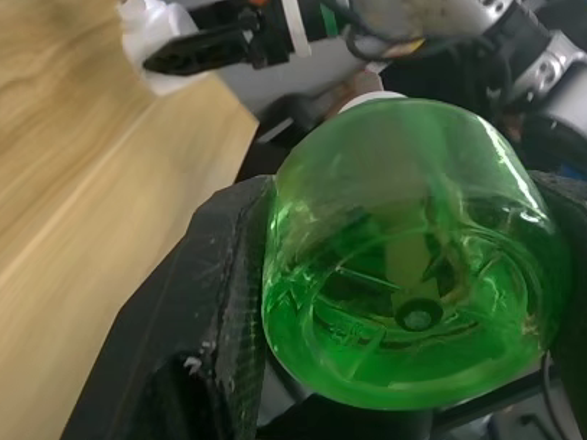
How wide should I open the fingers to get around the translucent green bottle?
roughly 1.6 inches
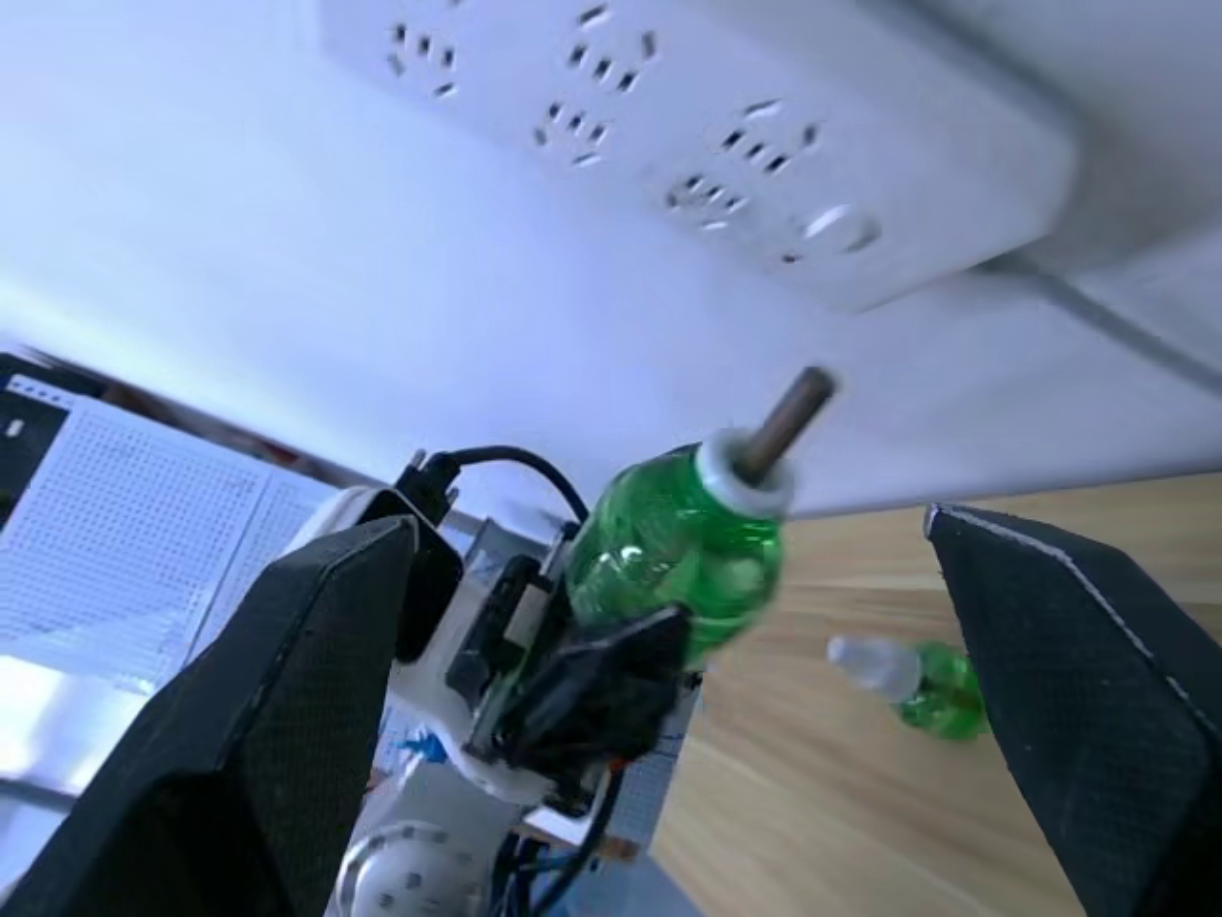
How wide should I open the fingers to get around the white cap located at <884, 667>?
roughly 0.9 inches
